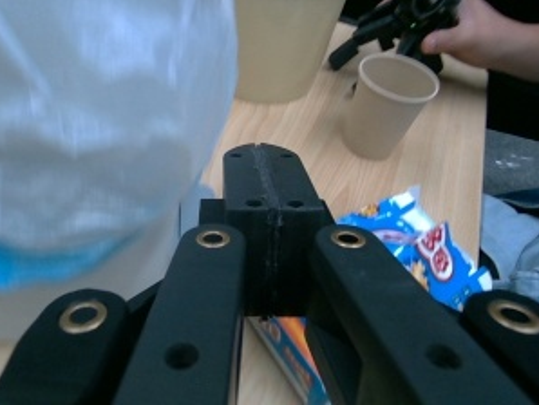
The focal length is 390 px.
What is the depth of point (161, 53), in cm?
11.0
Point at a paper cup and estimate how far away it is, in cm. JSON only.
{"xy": [398, 84], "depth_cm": 39.1}
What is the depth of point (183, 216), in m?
0.295
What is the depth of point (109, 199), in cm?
12.6
